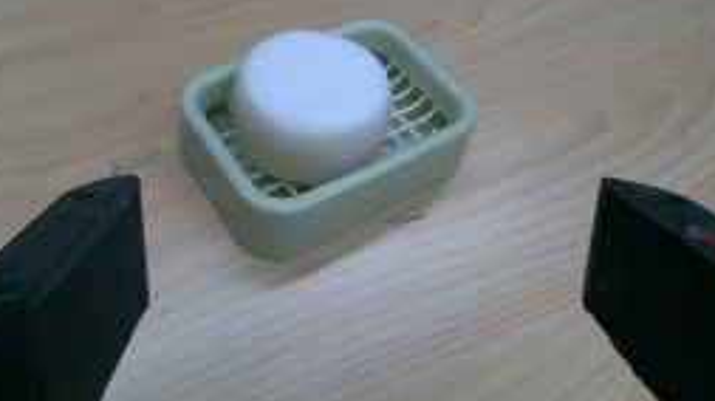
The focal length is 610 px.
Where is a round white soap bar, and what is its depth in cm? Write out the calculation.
Pixel: (309, 103)
Edge pixels: (233, 108), (388, 108)
Apparent size = 388 - 233 = 155 px
True size: about 6.2 cm
Distance from the camera = focal length * true size / apparent size = 610 * 6.2 / 155 = 24.4 cm
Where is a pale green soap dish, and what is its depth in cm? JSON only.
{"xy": [281, 216], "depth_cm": 23.3}
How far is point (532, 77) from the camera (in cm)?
34.6
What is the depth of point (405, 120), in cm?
29.2
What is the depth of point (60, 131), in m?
0.28
